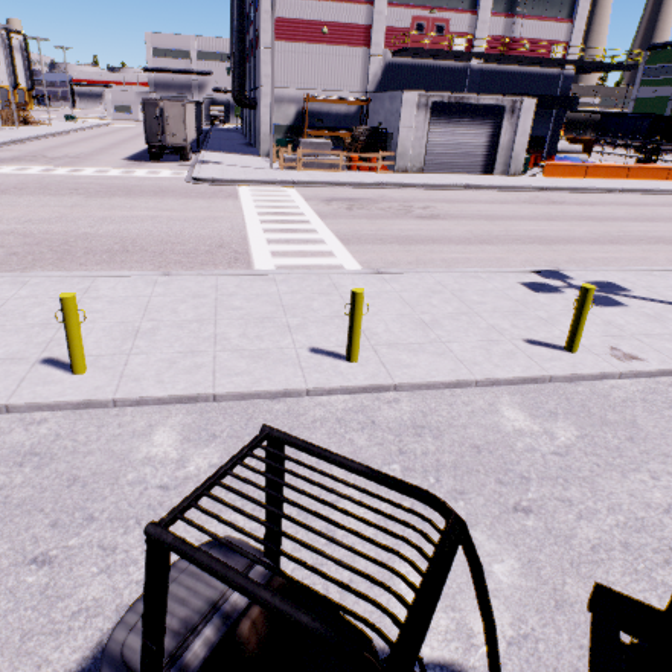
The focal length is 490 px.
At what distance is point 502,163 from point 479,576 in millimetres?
34410

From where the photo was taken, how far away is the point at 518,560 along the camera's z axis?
188 inches

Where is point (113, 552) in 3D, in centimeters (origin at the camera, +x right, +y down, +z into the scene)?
(-203, 196, 447)

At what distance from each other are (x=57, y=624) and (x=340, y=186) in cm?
2448

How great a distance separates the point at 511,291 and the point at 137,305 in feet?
26.6

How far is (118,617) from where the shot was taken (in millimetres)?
3945

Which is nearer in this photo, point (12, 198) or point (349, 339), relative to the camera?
point (349, 339)

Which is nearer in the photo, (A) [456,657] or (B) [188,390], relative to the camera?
(A) [456,657]

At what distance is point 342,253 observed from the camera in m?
14.3

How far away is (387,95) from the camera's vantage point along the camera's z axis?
32.1m

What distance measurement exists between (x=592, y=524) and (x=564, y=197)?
25978mm

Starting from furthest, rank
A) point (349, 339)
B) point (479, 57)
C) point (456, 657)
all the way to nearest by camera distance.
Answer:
point (479, 57), point (349, 339), point (456, 657)

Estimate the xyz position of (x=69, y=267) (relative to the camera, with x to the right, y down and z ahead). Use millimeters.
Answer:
(-6625, -1719, 11704)

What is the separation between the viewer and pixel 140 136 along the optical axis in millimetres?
52990

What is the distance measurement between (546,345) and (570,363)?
0.67 metres

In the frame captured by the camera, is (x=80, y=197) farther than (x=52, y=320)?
Yes

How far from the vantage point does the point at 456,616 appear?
422 centimetres

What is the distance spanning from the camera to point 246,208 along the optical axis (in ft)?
64.3

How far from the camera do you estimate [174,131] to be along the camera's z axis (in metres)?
30.9

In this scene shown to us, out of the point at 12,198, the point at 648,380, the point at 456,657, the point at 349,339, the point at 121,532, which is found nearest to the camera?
the point at 456,657

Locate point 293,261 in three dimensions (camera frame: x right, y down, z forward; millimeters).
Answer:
(-1200, -2089, 13302)

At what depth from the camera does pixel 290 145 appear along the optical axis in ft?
108

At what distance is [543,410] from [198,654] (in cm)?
586
